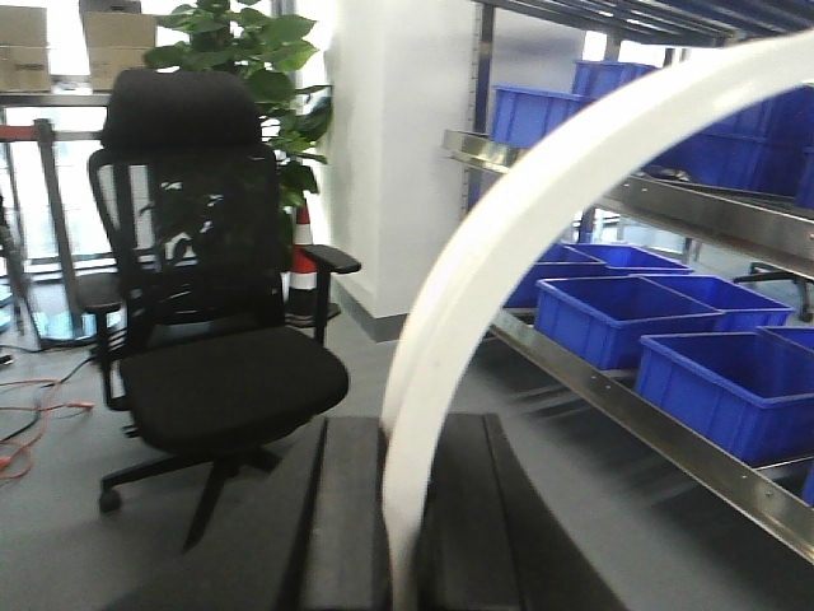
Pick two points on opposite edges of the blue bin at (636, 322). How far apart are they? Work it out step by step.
Actual span: about 52.6 cm
Edges: (534, 322), (715, 322)
Span in pixels = 715 - 534 = 181 px
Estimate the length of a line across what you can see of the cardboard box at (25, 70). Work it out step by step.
Actual span: about 14.6 cm
Edges: (25, 47), (25, 91)
Span in pixels = 91 - 47 = 44 px
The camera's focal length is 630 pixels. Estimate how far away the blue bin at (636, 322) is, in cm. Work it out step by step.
Depth = focal length * actual span / span in pixels = 630 * 52.6 / 181 = 183.1 cm
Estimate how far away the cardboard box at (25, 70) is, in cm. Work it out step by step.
Depth = focal length * actual span / span in pixels = 630 * 14.6 / 44 = 209.0 cm
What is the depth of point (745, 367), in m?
1.780
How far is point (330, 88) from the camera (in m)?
2.584
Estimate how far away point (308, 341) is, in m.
1.689
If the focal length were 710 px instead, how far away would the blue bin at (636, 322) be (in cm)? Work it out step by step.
Depth = focal length * actual span / span in pixels = 710 * 52.6 / 181 = 206.3 cm
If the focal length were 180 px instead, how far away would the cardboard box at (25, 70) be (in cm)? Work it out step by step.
Depth = focal length * actual span / span in pixels = 180 * 14.6 / 44 = 59.7 cm
